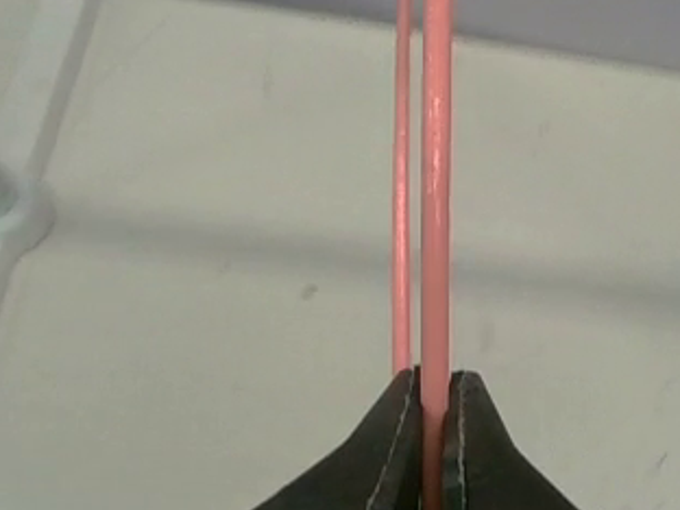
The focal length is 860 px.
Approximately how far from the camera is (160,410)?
505 mm

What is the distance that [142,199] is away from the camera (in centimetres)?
57.2

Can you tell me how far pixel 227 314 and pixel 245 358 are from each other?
31 millimetres

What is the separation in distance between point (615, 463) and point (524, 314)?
0.106 metres

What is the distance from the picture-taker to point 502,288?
1.740 feet

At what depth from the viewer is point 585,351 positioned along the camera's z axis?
50.8 cm

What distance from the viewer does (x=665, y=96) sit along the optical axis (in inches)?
23.49

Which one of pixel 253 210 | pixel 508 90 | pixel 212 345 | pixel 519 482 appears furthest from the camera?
pixel 508 90

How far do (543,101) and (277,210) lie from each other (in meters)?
0.203

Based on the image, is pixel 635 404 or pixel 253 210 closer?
pixel 635 404

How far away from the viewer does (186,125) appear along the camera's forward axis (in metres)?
0.598

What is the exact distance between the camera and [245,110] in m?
0.602

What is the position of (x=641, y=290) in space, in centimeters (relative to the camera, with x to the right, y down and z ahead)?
(19.3, 2.3, 52.6)

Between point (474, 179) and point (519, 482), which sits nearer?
point (519, 482)

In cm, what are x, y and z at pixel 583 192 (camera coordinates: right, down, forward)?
(16.3, -4.2, 56.1)

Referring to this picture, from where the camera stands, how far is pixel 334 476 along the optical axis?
96 millimetres

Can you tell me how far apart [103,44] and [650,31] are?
1.263 ft
